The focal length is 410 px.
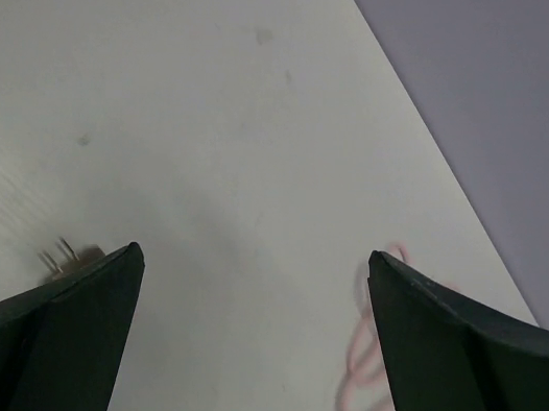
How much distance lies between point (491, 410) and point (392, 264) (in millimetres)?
60

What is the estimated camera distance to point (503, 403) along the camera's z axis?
0.062 metres

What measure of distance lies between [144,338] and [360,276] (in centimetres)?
25.3

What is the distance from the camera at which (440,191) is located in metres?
0.596

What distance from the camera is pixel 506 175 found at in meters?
0.581

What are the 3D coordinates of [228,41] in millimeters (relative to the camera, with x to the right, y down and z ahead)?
(-44, -156, 389)

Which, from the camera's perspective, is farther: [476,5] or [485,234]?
[485,234]

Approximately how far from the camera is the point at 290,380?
0.386 metres

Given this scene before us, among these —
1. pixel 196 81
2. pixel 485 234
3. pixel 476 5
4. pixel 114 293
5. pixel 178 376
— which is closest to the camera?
pixel 114 293

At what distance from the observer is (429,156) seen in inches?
23.17

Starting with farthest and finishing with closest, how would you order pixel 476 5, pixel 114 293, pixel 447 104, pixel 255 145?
pixel 447 104 → pixel 476 5 → pixel 255 145 → pixel 114 293

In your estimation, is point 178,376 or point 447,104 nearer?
point 178,376

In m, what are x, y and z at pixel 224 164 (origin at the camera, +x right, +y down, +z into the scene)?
(-0.045, -0.037, 0.370)

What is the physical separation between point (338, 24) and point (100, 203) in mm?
359

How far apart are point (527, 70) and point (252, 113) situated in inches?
12.92

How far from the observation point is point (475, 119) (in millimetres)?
545

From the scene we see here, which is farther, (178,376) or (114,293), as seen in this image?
(178,376)

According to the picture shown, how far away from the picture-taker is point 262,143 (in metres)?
0.400

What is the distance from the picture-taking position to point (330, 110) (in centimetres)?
46.7

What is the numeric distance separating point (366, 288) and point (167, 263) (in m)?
0.245

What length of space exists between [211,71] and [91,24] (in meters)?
0.105

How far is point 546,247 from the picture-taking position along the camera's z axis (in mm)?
634

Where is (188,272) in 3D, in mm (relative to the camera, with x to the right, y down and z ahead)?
(-71, 55, 334)
